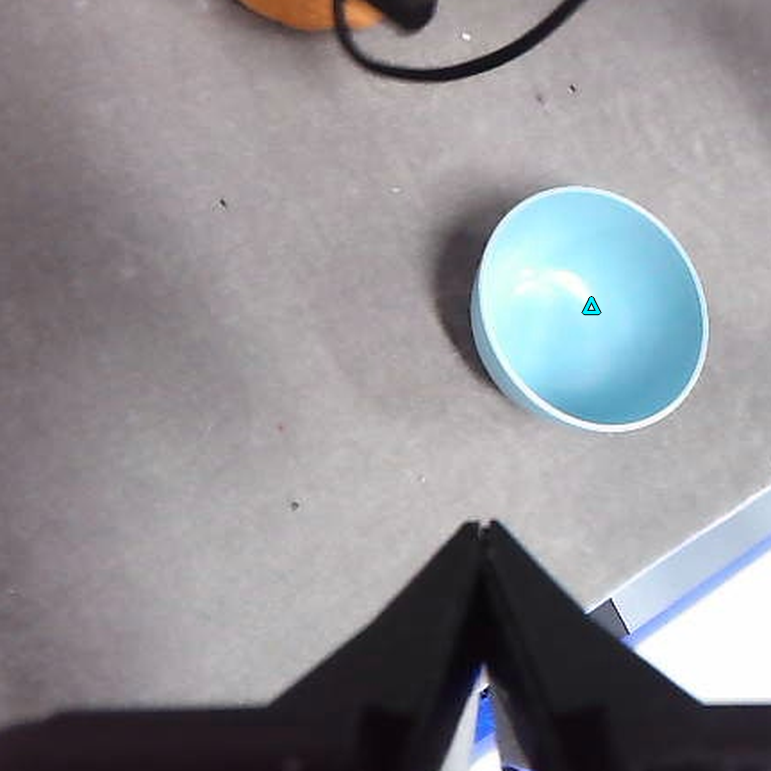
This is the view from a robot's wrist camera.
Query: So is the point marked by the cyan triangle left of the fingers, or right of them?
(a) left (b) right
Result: b
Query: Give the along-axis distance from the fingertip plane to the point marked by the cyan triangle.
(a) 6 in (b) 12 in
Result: b
